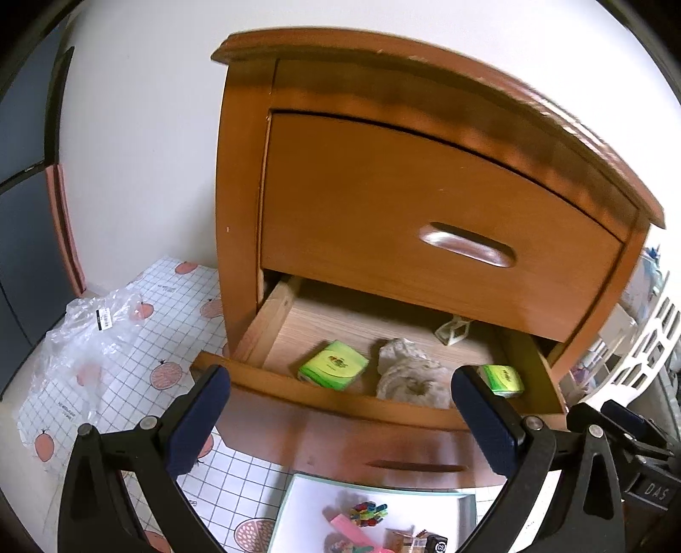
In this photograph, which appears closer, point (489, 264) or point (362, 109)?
point (362, 109)

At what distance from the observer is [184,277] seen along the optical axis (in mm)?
648

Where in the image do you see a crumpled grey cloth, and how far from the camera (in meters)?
(408, 377), 0.258 meters

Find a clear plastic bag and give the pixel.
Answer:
(93, 336)

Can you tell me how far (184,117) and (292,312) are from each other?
61.0 cm

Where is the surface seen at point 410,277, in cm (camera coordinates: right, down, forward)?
(6.4, -1.1, 23.1)

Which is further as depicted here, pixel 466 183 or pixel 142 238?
pixel 142 238

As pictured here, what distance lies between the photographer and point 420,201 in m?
0.193

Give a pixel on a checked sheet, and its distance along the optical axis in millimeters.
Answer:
(170,306), 549 millimeters

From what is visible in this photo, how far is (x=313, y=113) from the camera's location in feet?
0.562

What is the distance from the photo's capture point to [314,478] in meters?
0.305

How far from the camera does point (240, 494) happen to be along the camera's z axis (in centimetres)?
27.5

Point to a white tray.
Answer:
(306, 502)

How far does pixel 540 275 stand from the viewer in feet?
0.669

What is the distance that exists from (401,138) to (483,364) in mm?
328

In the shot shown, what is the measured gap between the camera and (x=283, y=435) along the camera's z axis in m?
0.177

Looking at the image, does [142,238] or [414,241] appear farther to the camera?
[142,238]

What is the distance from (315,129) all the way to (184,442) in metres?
0.209

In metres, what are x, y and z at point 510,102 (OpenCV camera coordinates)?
(0.125, -0.138, 0.123)

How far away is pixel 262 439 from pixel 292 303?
203mm

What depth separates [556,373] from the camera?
10.00 inches
